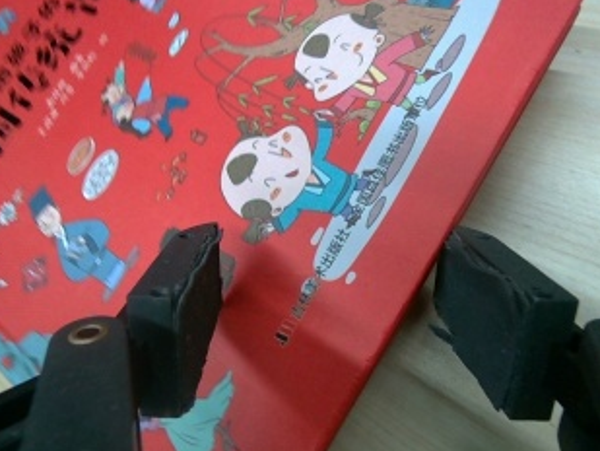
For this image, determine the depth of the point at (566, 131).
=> Maybe 12.1 centimeters.
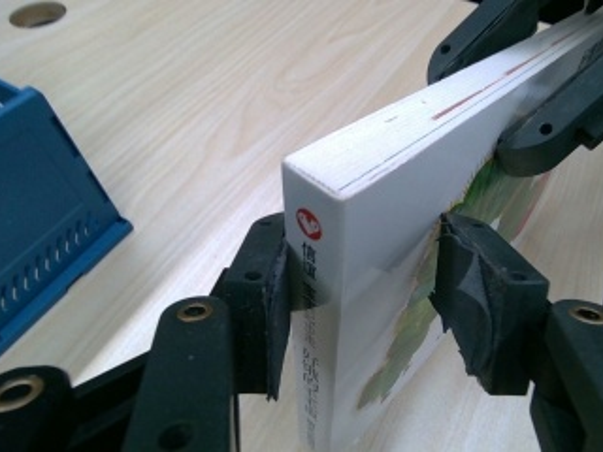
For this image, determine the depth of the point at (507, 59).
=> Maybe 11.7 centimeters.
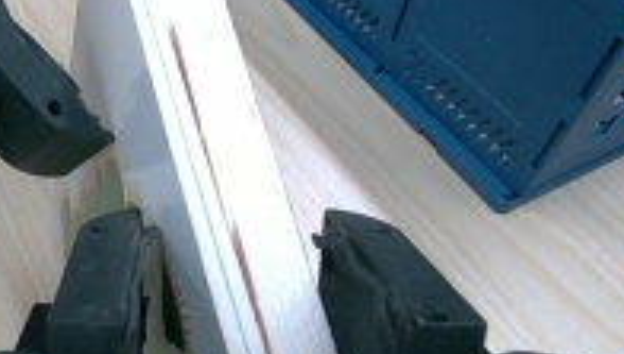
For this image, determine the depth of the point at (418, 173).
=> Maybe 29.8 centimeters.
